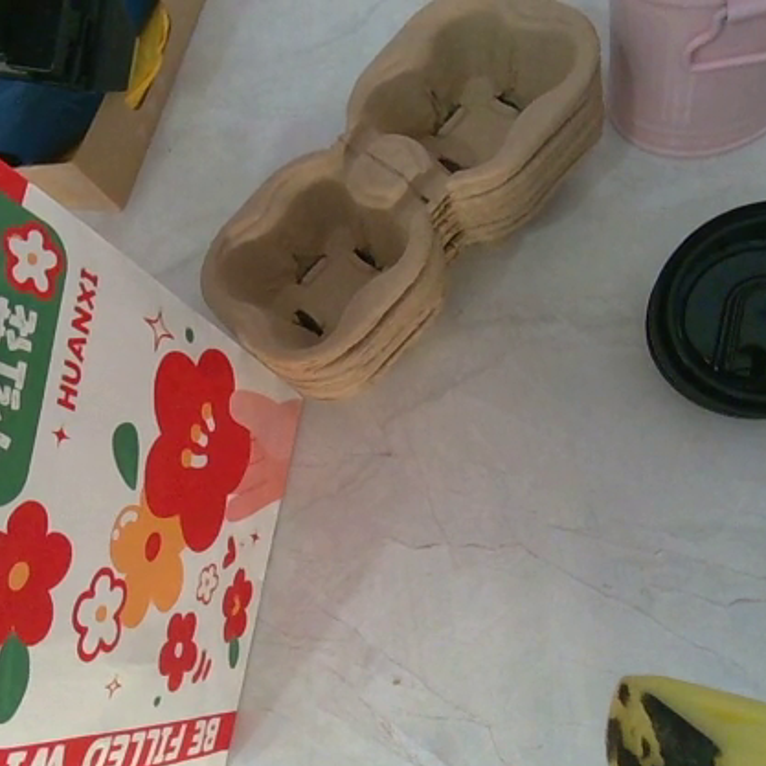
Are both of these false from the camera's view: 'the black lid is left of the gripper' and 'the gripper is right of the black lid'?
a) no b) yes
b) yes

Sweeping right in the camera image, does the gripper travel toward or away from the black lid?
a) toward b) away from
a) toward

If you faced the camera, which of your ears, left or right, would be farther from the bag at <26, 478>?
a) left b) right
a) left

